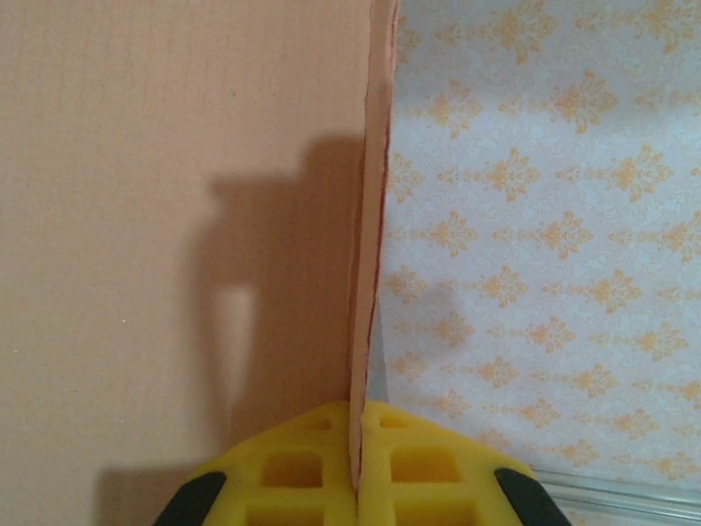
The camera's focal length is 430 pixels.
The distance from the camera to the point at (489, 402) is 63 cm.
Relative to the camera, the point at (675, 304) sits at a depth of 49 cm.
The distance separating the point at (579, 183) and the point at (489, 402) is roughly 34 cm.
